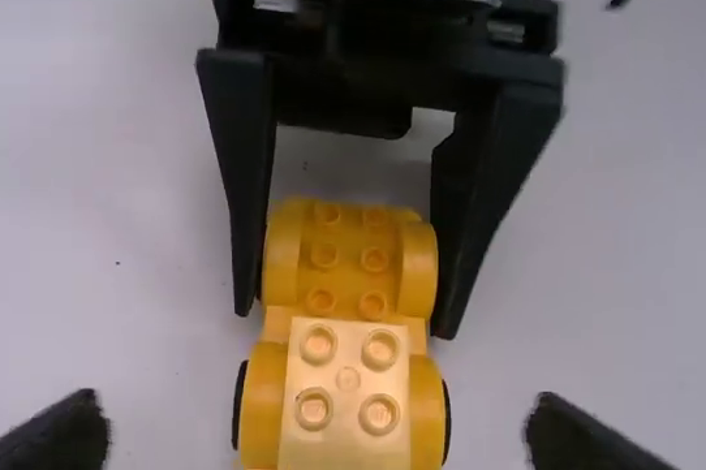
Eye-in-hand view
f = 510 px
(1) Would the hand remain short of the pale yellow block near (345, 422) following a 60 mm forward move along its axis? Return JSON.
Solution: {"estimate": false}
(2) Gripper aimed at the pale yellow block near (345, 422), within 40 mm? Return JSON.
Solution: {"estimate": true}
